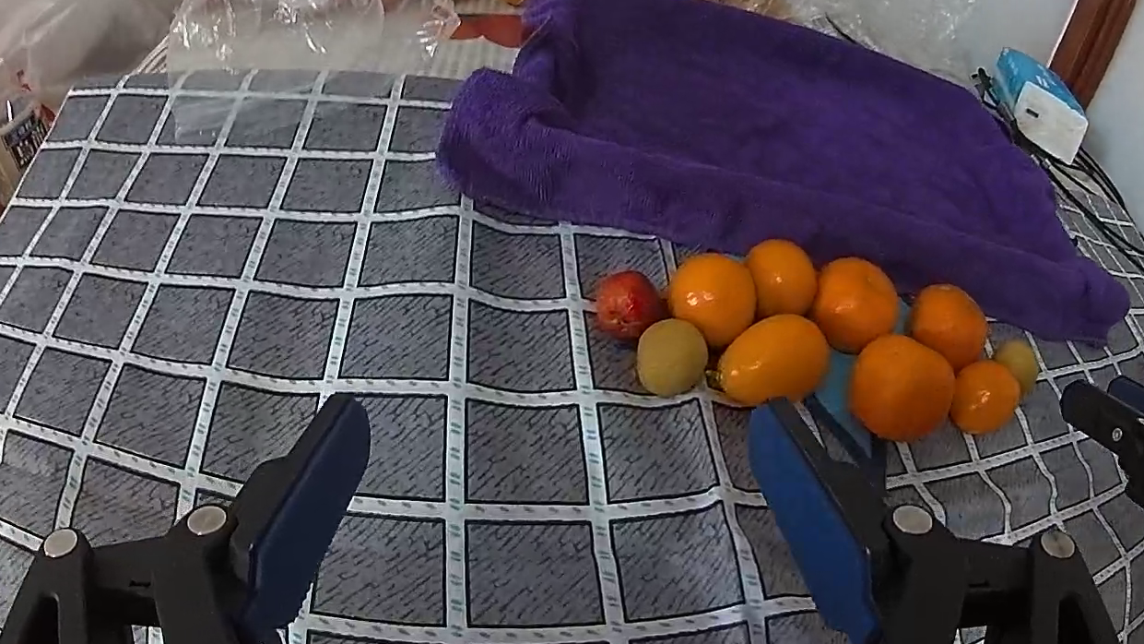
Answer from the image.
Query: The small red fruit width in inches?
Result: The span of the small red fruit from edge to edge is 0.9 in.
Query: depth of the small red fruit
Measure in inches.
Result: Measured from the camera, the small red fruit is 7.5 in away.
